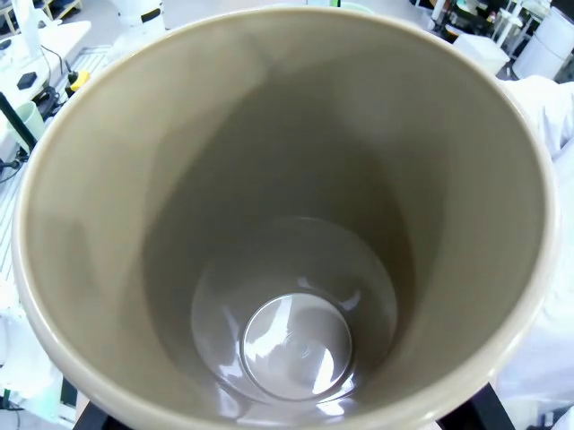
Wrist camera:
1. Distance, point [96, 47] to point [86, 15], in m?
2.31
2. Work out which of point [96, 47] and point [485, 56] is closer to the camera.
point [96, 47]
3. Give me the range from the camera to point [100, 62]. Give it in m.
0.81
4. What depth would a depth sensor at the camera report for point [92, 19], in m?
2.16
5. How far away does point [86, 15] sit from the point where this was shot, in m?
2.20
